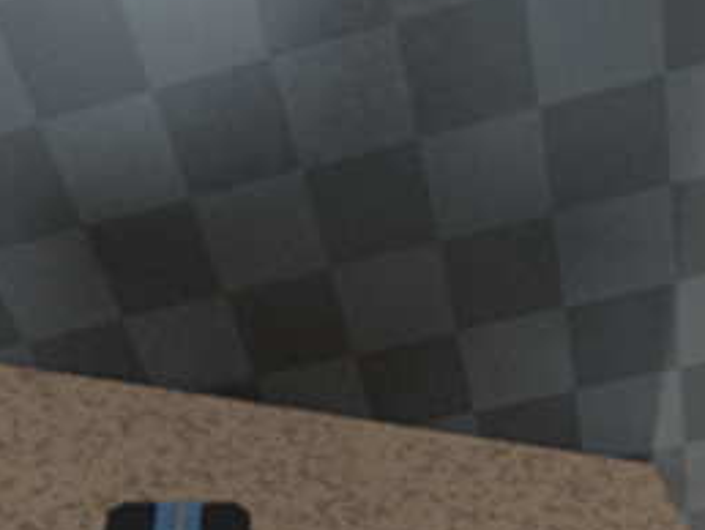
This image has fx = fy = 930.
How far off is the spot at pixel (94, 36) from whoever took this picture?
It's about 19.6 cm away.
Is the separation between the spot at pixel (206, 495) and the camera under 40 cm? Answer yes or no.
Yes
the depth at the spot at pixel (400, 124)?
Roughly 21.2 cm.
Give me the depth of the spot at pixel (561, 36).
It's about 20.6 cm away.
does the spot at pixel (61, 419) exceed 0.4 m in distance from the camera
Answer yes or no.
No
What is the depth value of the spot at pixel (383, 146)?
21.4 cm.
